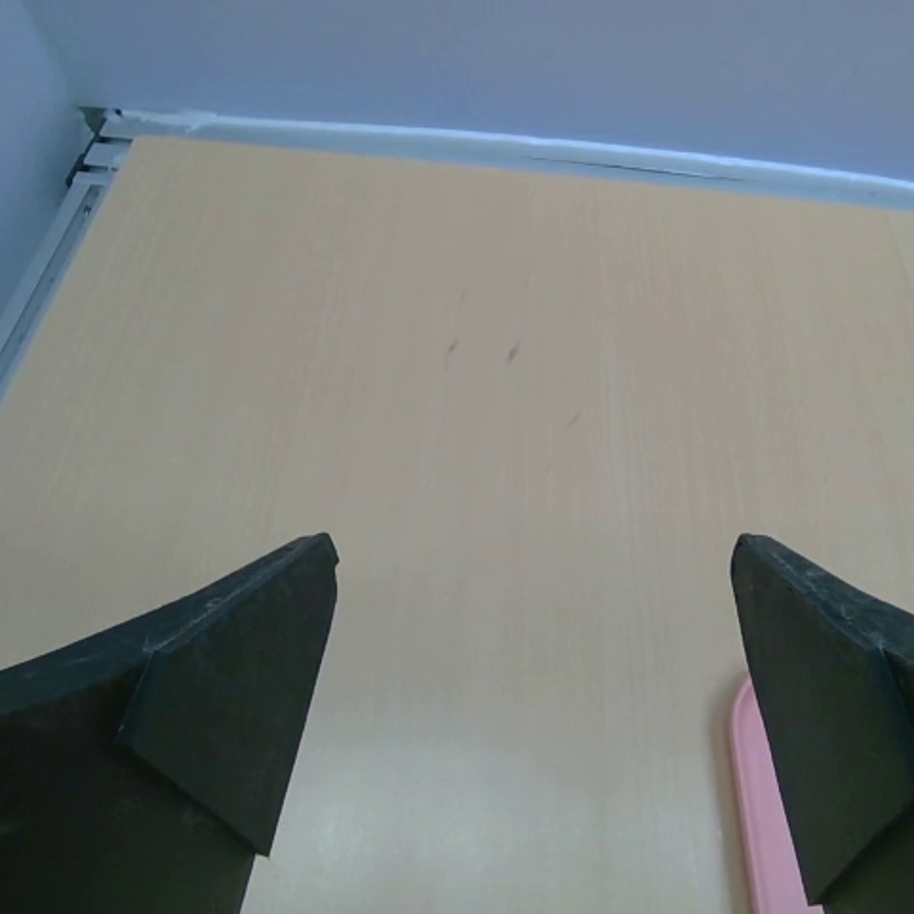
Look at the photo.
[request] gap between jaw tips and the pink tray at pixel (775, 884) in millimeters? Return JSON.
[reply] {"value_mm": 218}
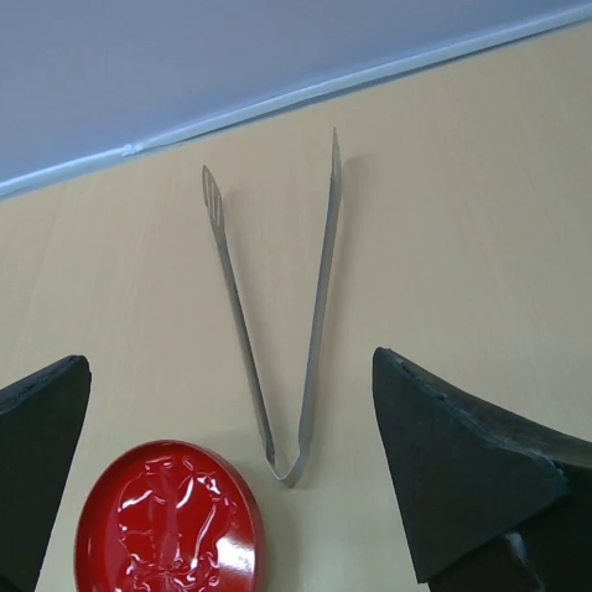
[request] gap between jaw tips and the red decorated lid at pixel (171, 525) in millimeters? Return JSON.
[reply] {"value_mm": 161}
